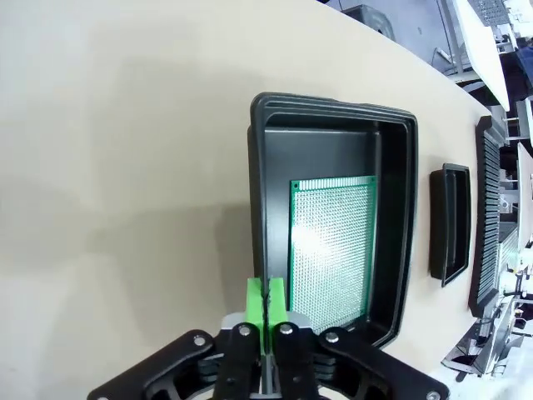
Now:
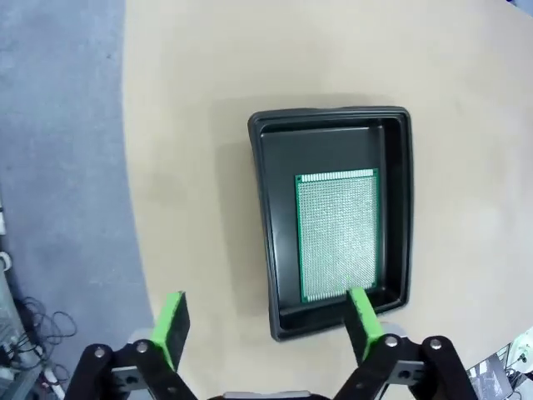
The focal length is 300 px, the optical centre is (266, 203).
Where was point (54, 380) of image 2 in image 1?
out of view
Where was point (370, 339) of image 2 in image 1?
on the gripper
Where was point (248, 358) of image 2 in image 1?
out of view
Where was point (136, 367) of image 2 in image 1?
on the gripper
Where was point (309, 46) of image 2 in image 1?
[33, 102]
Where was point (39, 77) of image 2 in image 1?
out of view
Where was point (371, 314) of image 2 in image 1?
on the gripper
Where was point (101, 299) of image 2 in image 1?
out of view
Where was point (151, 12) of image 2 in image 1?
out of view
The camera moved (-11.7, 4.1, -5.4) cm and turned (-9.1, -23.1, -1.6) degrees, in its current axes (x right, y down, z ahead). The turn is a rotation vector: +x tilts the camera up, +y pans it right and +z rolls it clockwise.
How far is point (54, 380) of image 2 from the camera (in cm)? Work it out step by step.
Match in image 1: out of view, so can't triangulate
Depth ~ 108.3 cm
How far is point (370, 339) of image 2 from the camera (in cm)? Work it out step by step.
Match in image 1: it moves with the camera, so can't triangulate
Depth ~ 10.0 cm
